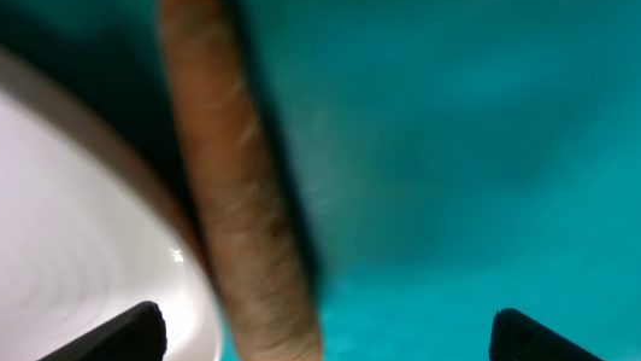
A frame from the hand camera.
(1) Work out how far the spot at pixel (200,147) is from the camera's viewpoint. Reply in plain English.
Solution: Its depth is about 86mm.
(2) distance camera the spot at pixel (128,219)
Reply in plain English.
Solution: Looks like 110mm.
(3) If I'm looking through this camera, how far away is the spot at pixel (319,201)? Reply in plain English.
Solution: Close to 113mm.
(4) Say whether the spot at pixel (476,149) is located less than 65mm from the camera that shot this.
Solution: no
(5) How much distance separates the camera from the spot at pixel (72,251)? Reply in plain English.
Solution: 121mm, roughly.
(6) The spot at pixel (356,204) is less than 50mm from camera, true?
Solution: no
